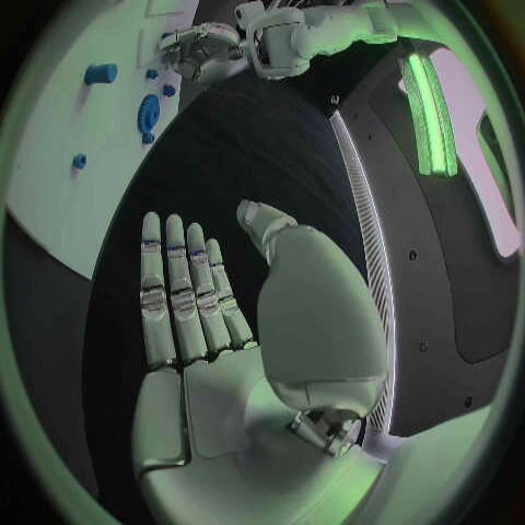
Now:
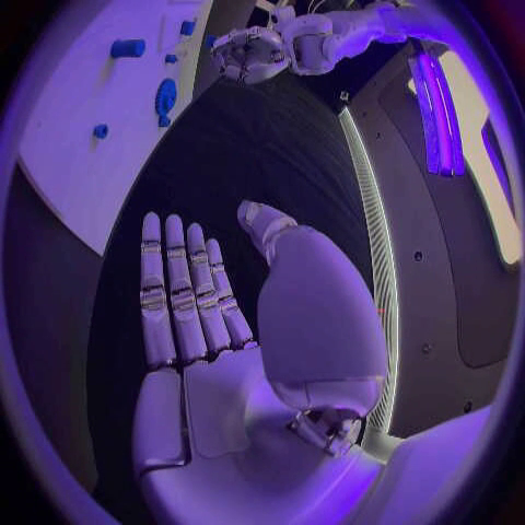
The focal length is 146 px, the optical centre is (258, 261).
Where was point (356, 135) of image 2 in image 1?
[347, 137]
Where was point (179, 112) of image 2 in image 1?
[164, 126]
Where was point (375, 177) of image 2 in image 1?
[367, 179]
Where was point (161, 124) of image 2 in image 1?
[145, 141]
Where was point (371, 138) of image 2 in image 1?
[362, 140]
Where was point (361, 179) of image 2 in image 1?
[353, 182]
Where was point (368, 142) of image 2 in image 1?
[359, 144]
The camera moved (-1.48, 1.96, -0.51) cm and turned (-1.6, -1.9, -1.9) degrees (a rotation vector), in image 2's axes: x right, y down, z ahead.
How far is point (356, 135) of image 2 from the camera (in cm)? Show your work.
In image 1: (347, 137)
Lens distortion: too large to triangulate
Depth ≈ 164.9 cm
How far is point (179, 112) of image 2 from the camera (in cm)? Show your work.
In image 1: (164, 126)
Lens distortion: too large to triangulate
Depth ≈ 25.8 cm
